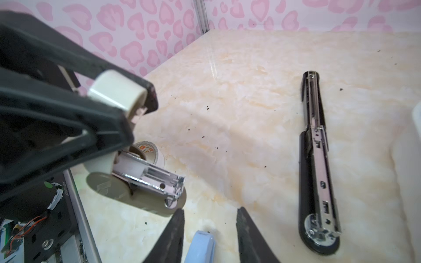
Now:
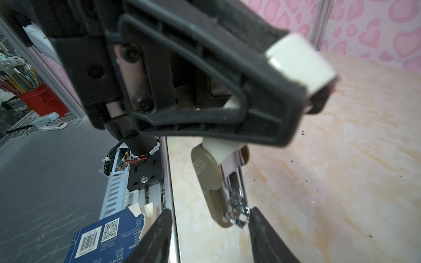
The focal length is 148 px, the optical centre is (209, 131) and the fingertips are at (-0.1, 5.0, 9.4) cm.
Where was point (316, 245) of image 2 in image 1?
[232, 198]
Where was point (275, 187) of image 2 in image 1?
[194, 167]
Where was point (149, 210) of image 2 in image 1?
out of view
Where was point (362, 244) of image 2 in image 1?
[261, 176]
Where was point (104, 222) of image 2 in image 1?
out of view
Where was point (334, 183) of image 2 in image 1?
[236, 139]
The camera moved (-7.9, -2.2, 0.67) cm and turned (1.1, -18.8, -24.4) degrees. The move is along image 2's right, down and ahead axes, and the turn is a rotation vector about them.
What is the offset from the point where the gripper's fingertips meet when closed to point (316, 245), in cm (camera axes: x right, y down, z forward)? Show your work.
Match in image 1: (232, 198)
Lens distortion: small
With the camera's turn undone = (232, 198) rotated by (-1.1, 18.8, 24.4) degrees = (250, 221)
Disparity in x = 250 - 316 = -66 px
Pixels from centre = 250 - 209 = 41 px
Depth = (focal length · move right - pixels from centre · move ahead) / disparity = (148 · (-7.9) - 41 · 0.67) / (-66) = (-1169.2 - 27.47) / (-66) = -1196.67 / (-66) = 18.1 cm
Right of the camera ≈ 13.2 cm
Down from the camera ≈ 13.1 cm
From the fingertips = (right, down, depth) - fingertips = (13.2, 13.1, 18.1) - (-0.1, 5.0, 9.4) = (13.3, 8.1, 8.7) cm
Would the fingertips close on that exact spot? no
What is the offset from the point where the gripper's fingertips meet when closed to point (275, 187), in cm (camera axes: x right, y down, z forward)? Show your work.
Match in image 1: (194, 167)
Lens distortion: small
With the camera's turn undone = (194, 167) rotated by (-1.1, 18.8, 24.4) degrees = (227, 171)
Disparity in x = 227 - 275 = -48 px
Pixels from centre = 227 - 209 = 18 px
Depth = (focal length · move right - pixels from centre · move ahead) / disparity = (148 · (-7.9) - 18 · 0.67) / (-48) = (-1169.2 - 12.06) / (-48) = -1181.26 / (-48) = 24.6 cm
Right of the camera ≈ 11.0 cm
Down from the camera ≈ 8.7 cm
From the fingertips = (right, down, depth) - fingertips = (11.0, 8.7, 24.6) - (-0.1, 5.0, 9.4) = (11.1, 3.7, 15.2) cm
Would the fingertips close on that exact spot? no
